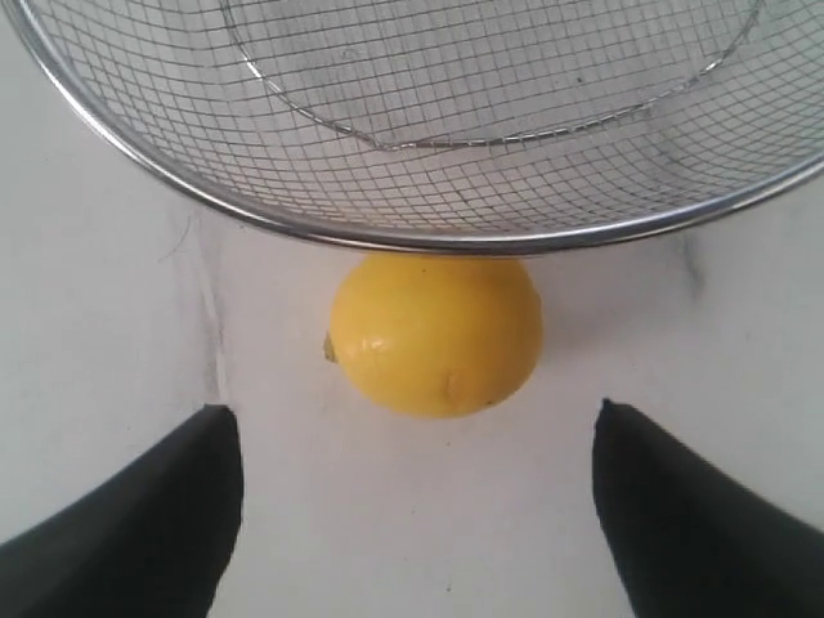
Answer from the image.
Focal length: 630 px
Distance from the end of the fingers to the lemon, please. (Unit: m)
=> about 0.054 m
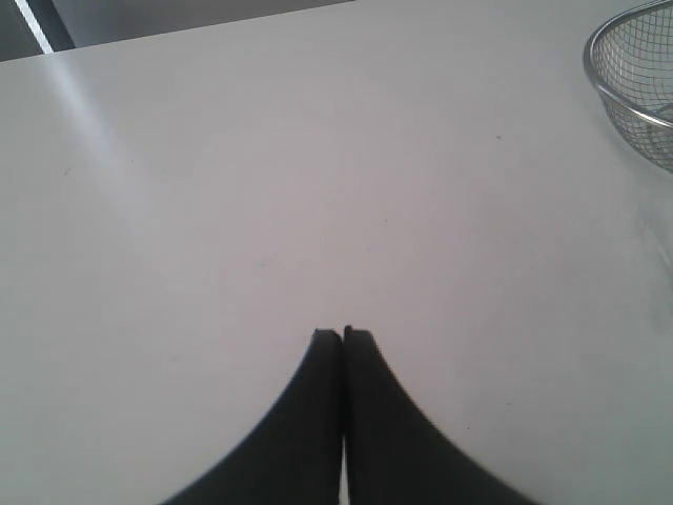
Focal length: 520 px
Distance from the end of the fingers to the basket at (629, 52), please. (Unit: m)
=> about 0.378 m
